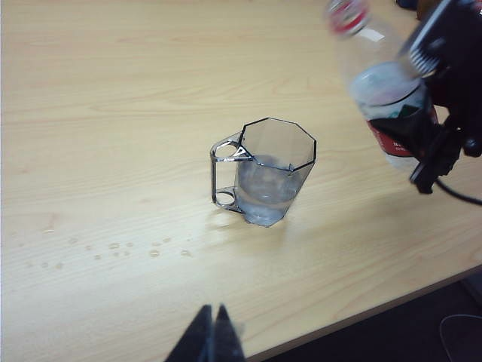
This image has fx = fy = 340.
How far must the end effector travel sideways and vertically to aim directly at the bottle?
11.6 cm right; 3.7 cm up
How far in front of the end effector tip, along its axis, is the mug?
29.6 cm
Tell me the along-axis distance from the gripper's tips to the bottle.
26.7 cm
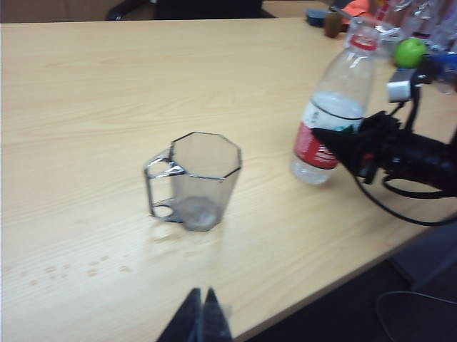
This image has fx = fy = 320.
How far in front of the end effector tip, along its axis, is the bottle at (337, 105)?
33.4 cm
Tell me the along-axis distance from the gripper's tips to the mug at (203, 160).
28.7 cm
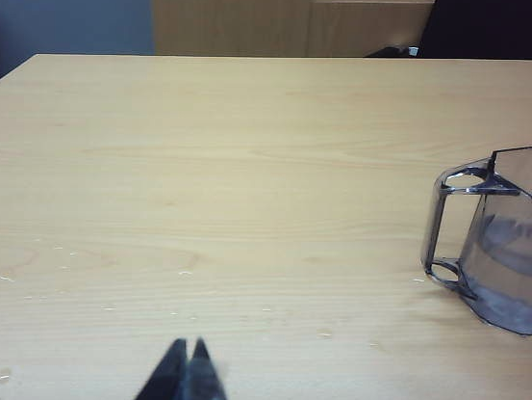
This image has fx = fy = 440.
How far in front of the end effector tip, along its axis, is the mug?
15.6 cm
